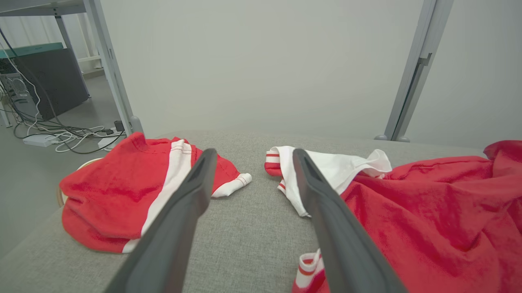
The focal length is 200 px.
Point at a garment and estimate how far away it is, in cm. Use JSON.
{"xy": [118, 190], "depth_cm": 22.8}
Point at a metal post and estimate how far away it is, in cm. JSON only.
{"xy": [62, 23], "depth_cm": 134.6}
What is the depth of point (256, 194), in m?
0.26
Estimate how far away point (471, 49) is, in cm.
50.4
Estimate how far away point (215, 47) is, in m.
0.64
